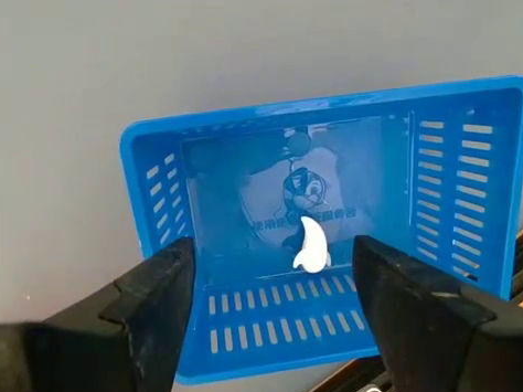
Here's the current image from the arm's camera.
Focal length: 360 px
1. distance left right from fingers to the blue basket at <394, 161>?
Should be 74 mm to the right.
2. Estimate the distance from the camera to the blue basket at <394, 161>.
Close to 193 mm.
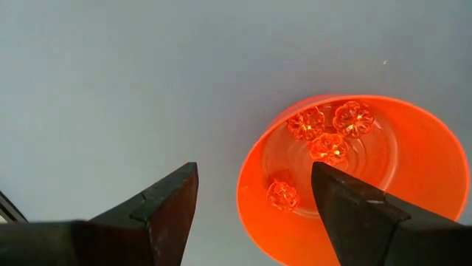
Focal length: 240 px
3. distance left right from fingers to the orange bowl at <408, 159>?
Should be 98 mm to the right.
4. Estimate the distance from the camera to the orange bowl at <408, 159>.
Close to 149 mm.
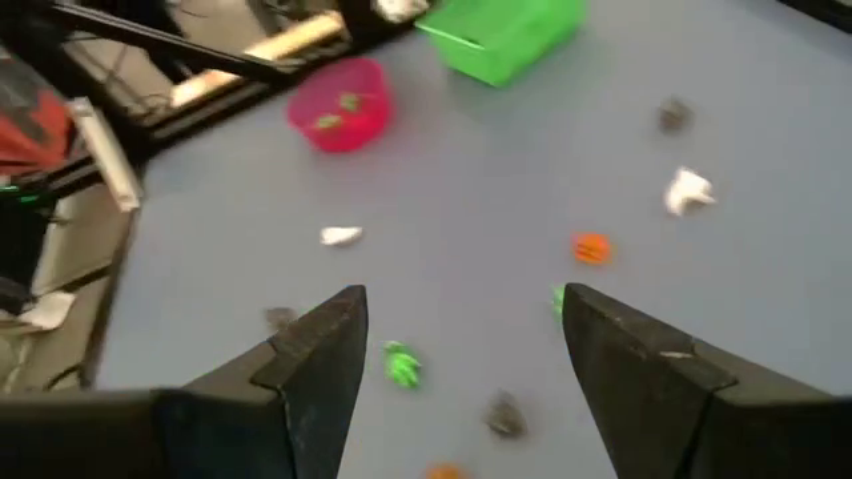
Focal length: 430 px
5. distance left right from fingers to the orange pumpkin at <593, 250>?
Should be 109 mm to the right.
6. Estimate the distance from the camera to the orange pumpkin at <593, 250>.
Close to 302 mm.
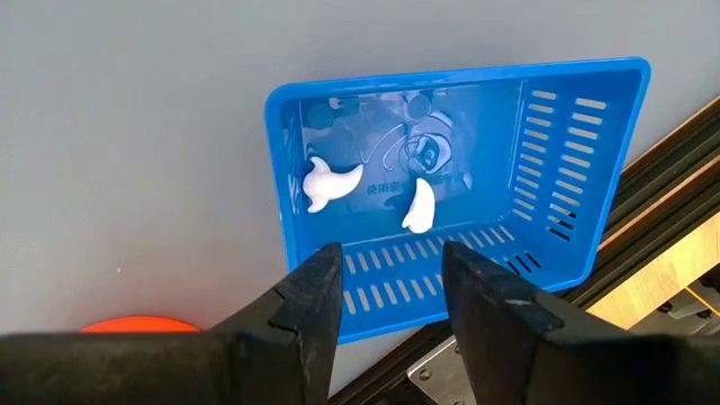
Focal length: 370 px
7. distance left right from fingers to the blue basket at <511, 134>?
Should be 77 mm to the right.
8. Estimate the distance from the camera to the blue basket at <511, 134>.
Close to 206 mm.
